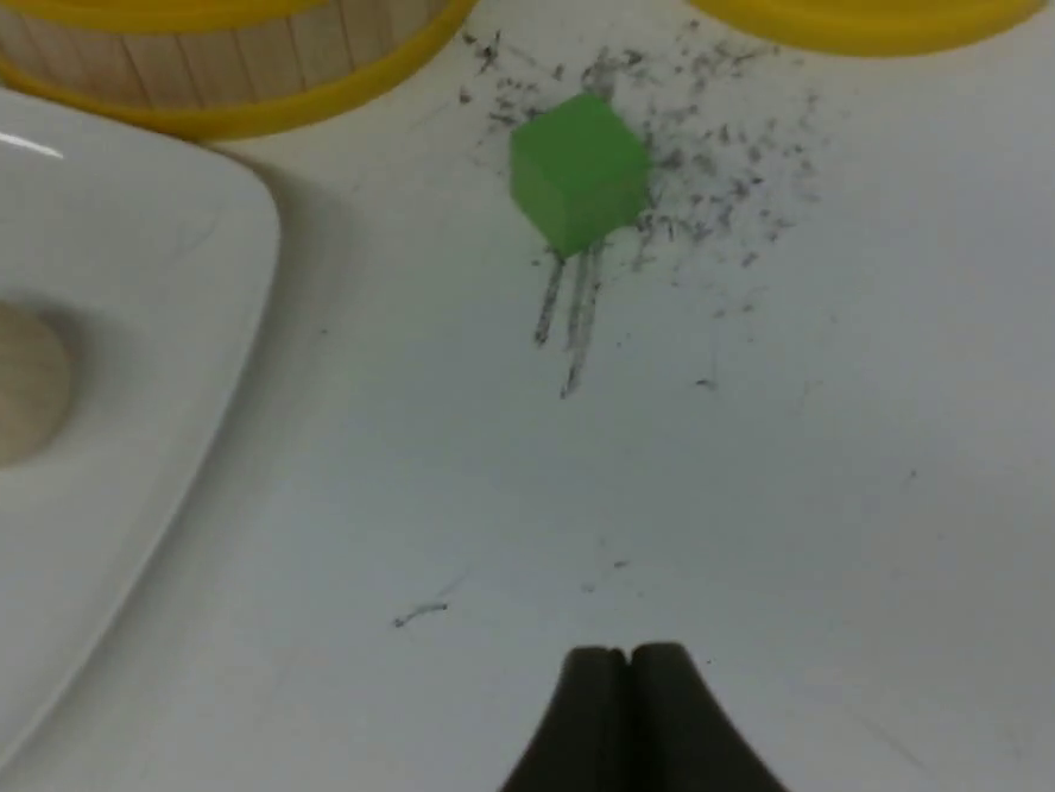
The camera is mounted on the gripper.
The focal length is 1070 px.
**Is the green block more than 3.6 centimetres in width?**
Yes.

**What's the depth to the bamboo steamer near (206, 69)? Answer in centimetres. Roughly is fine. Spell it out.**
Thirty-six centimetres.

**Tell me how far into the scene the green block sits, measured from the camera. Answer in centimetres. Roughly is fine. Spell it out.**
Thirty-five centimetres.

